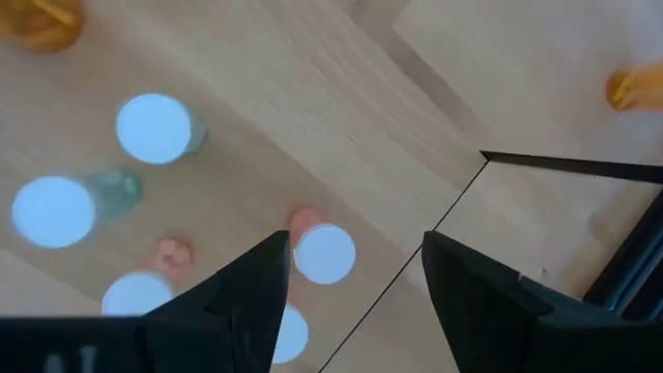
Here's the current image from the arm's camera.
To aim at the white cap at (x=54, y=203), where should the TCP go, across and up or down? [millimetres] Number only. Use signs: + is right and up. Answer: [-111, 7]
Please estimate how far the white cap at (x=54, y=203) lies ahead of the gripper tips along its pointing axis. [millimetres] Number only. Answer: 15
